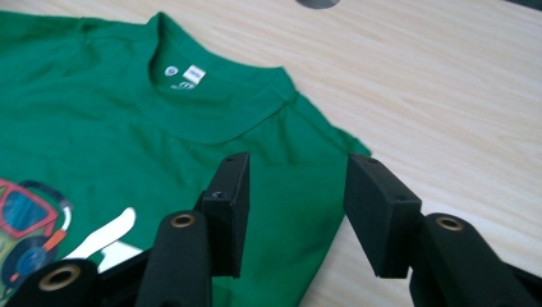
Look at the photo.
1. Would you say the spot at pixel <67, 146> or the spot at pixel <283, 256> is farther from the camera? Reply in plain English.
The spot at pixel <67, 146>, I'd say.
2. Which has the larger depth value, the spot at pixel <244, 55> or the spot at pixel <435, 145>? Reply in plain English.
The spot at pixel <244, 55>, it's more distant.
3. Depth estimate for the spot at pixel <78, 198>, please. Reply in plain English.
Somewhere near 0.179 meters.
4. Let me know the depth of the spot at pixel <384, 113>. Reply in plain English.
0.213 meters or so.
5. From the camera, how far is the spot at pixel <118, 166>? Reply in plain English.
Maybe 0.190 meters.
